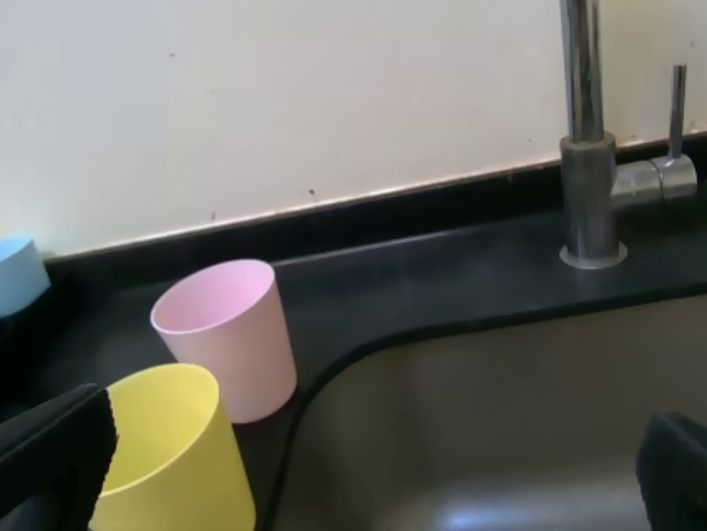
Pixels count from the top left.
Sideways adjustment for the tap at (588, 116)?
Right: 13.5 cm.

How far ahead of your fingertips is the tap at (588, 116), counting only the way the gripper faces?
Around 28.9 cm.

